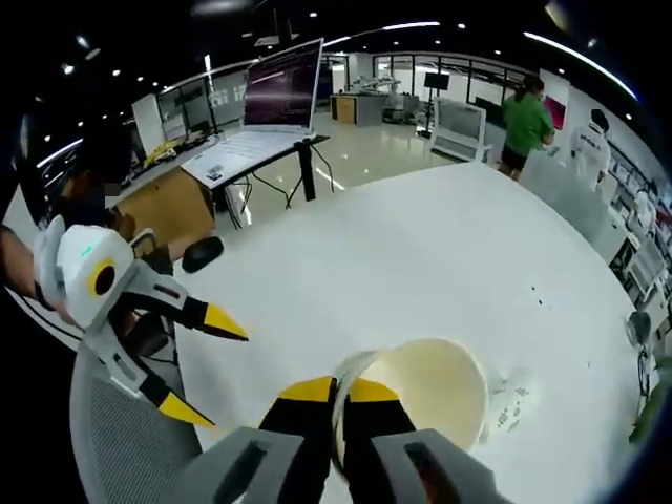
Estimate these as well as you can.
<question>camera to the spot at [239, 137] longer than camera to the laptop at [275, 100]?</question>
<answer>Yes</answer>
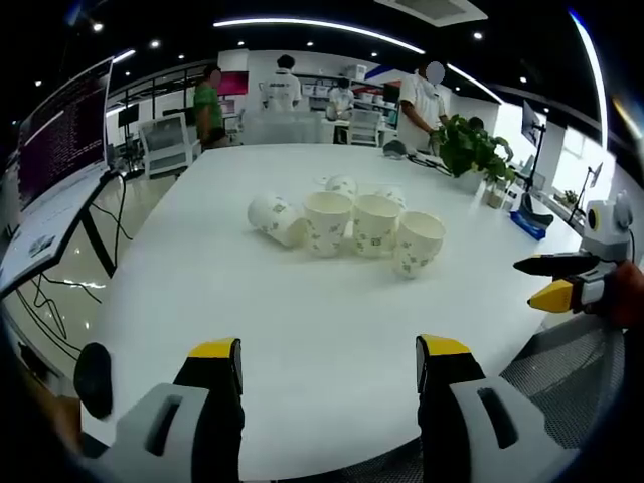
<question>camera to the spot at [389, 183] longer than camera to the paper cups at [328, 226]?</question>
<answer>Yes</answer>
